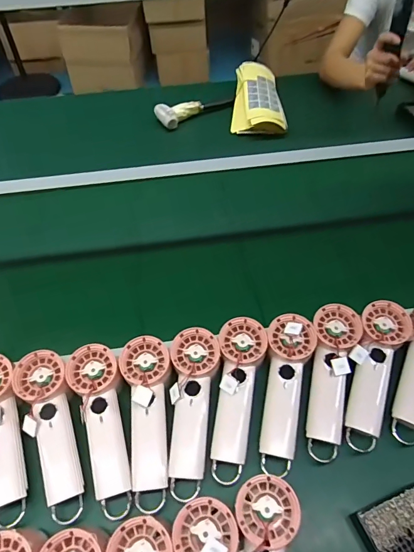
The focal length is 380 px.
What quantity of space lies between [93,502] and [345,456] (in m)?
0.301

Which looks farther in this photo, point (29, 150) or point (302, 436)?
point (29, 150)

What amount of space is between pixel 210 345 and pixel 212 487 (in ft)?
0.534

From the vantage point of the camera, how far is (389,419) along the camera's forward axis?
1.569 feet

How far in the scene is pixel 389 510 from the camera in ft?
1.342

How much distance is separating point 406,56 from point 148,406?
1.227 metres

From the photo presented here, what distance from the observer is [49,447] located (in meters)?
0.453

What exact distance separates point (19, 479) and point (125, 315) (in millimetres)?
370

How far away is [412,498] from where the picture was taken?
0.414m

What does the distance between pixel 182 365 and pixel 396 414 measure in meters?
0.276

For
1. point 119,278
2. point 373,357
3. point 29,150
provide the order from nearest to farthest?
point 373,357
point 119,278
point 29,150

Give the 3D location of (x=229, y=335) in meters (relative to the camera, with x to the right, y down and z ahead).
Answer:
(0.030, 0.079, 0.515)

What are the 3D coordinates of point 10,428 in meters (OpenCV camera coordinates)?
(-0.238, 0.185, 0.466)

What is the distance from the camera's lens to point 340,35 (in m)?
1.026

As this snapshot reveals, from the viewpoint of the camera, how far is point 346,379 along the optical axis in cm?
49.4

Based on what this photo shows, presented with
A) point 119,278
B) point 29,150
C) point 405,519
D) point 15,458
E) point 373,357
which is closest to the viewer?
point 405,519

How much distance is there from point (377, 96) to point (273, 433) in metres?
0.806

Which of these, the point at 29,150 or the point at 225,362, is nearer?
the point at 225,362

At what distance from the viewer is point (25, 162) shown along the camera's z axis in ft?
4.661

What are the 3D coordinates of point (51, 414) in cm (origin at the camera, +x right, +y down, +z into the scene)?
(-18.9, 16.9, 46.7)

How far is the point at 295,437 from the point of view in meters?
0.460

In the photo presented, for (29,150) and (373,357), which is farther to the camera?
(29,150)

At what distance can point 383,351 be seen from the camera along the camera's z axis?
1.662 ft
